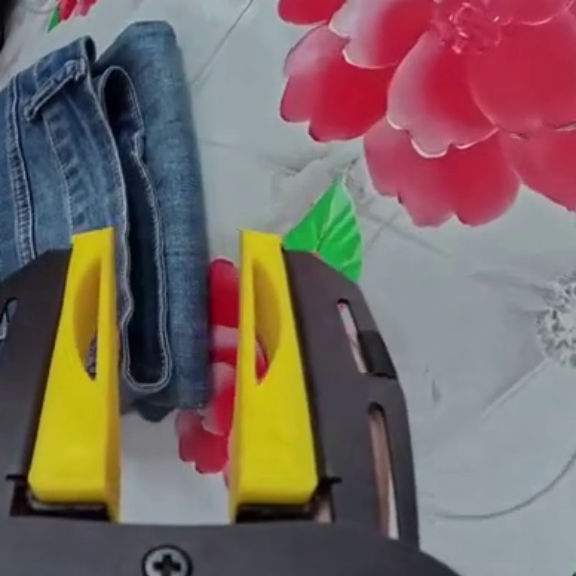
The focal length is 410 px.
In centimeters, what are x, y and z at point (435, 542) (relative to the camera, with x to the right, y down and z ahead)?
(6.8, 10.4, 15.8)

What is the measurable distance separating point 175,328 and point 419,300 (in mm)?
117

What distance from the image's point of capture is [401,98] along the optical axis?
6.79 inches

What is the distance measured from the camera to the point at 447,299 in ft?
0.538

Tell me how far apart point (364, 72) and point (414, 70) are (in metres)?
0.024

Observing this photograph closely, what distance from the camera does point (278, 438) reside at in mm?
71

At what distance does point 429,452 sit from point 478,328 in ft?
0.169

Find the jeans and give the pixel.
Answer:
(77, 187)

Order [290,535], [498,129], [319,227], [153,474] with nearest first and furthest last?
[290,535] < [498,129] < [319,227] < [153,474]

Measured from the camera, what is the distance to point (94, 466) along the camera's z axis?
0.059m

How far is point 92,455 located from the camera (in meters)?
0.061

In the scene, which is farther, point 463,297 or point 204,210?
point 204,210

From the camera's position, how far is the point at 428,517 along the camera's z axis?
6.35 inches

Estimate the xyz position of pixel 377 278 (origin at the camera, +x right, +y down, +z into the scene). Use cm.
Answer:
(3.8, -0.4, 17.9)

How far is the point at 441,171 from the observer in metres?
0.165

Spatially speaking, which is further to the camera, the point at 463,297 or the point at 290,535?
the point at 463,297

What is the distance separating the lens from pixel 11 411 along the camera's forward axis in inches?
2.40
